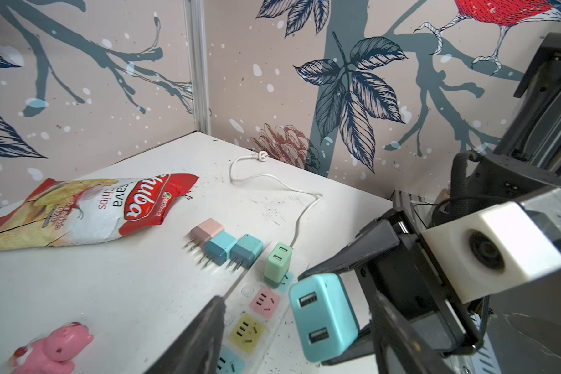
If the teal plug at (280, 257) gets picked up only if it is not closer to the camera than the blue socket cube at (321, 308), does the teal plug at (280, 257) get picked up? yes
In a nearest-first ordering of the teal plug at (280, 257) and the blue socket cube at (321, 308) by distance from the camera, would placing the blue socket cube at (321, 308) first be correct or wrong? correct
In a vertically flipped version of this photo, is the red chip bag at (77, 212) on the right or left? left
